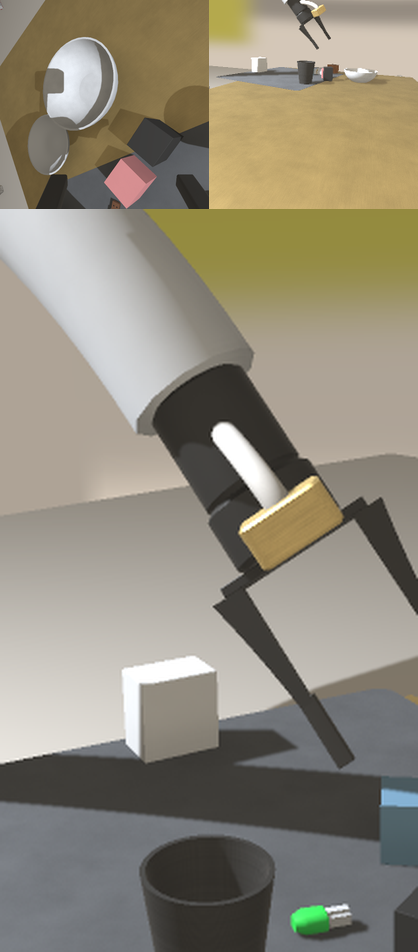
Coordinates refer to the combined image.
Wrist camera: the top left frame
Prompt: For my depth test, please say which of the bowl at column 80, row 84 and the block at column 154, row 141 is the farther object.
a. the block
b. the bowl
Response: b.

Prompt: Which sits in front relative to the camera, the spot at pixel column 132, row 4 or the spot at pixel column 106, row 183?
a. the spot at pixel column 132, row 4
b. the spot at pixel column 106, row 183
Response: b.

Prompt: How far back from the lens is the cube at column 129, row 180?
a. 110 millimeters
b. 477 millimeters
c. 53 millimeters
d. 229 millimeters
Response: d.

Prompt: I'm wondering how far the spot at pixel column 114, row 64 is from the cube at column 129, row 180.
a. 151 millimeters
b. 285 millimeters
Response: a.

Prompt: depth check: the spot at pixel column 114, row 64 beyond the spot at pixel column 19, row 43?
a. No
b. Yes
Response: a.

Prompt: How much greater is the camera distance to the spot at pixel column 6, row 153 than to the spot at pixel column 175, row 108?
a. 644 millimeters
b. 2206 millimeters
c. 971 millimeters
d. 1463 millimeters
Response: d.

Prompt: At what distance from the camera does the spot at pixel column 49, row 140 appear?
a. 368 millimeters
b. 706 millimeters
Response: a.

